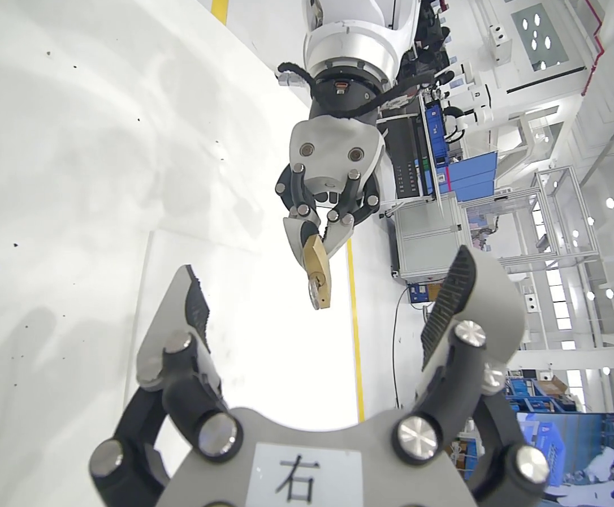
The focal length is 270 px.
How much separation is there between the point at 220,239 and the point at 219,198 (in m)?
0.05

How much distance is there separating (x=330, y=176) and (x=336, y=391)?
0.41 meters

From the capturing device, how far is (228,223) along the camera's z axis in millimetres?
340

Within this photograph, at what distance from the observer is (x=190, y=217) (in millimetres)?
298

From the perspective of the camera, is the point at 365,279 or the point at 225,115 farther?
the point at 365,279

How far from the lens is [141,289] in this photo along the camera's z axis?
0.24 metres

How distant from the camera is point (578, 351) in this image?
4823mm

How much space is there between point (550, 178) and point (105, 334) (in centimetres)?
395.8

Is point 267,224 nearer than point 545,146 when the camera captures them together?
Yes

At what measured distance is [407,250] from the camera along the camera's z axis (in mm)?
3291

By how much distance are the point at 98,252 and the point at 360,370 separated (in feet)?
7.55

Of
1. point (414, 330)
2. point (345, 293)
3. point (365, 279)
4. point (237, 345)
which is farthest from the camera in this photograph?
point (414, 330)

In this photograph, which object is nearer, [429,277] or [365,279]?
[365,279]

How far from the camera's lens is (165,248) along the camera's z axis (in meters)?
0.27

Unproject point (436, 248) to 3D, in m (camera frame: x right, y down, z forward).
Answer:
(1.534, -0.067, 3.096)

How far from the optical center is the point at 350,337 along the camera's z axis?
556mm

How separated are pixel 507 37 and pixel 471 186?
3275 mm

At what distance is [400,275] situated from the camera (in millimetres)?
3342

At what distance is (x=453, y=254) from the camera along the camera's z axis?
9.783 feet

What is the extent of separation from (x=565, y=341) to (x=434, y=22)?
626.2 cm

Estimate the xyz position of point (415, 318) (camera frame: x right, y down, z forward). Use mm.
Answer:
(1671, 977, 4019)

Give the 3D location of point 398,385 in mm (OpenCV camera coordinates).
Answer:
(1039, 1466, 2923)

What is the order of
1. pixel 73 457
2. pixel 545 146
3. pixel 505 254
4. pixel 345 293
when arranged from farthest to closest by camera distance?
pixel 545 146
pixel 505 254
pixel 345 293
pixel 73 457
